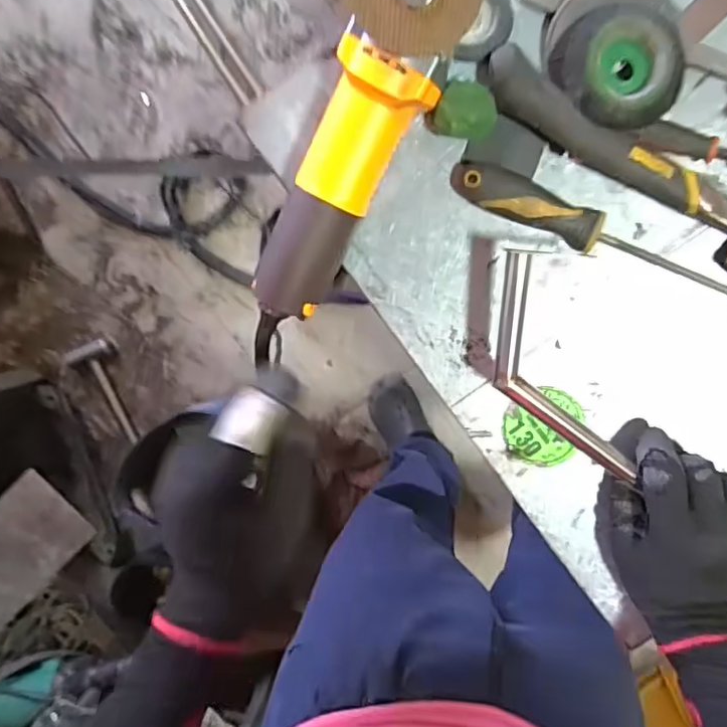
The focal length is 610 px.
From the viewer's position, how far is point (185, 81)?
137.1cm

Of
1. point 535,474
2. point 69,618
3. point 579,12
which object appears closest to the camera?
point 579,12

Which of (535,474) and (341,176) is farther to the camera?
(535,474)

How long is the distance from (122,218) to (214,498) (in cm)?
118.8

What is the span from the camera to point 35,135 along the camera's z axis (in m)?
1.428

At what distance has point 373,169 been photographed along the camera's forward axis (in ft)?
1.424

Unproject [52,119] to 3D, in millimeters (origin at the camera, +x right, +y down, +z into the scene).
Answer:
(-658, -538, 1429)

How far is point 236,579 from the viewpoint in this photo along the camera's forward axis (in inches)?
15.84

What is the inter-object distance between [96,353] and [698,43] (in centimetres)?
136.5

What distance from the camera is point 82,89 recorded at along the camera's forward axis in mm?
1423

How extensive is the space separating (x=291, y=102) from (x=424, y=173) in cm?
11.5

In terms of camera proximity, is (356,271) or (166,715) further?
(356,271)

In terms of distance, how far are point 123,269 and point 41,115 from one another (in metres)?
0.365

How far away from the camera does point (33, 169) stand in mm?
1436

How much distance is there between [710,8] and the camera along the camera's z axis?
16.25 inches

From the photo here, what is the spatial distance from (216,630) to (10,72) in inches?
57.67

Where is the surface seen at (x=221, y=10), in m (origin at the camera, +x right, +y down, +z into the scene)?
(-0.286, -0.753, 1.324)

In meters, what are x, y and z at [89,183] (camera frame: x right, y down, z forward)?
(-0.567, -0.391, 1.398)

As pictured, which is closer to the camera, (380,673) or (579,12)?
(579,12)

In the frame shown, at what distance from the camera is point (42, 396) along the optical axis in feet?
4.884

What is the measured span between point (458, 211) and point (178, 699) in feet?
1.276

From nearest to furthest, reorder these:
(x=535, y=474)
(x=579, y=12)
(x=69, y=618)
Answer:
1. (x=579, y=12)
2. (x=535, y=474)
3. (x=69, y=618)

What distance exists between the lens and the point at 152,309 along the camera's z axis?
1495 millimetres
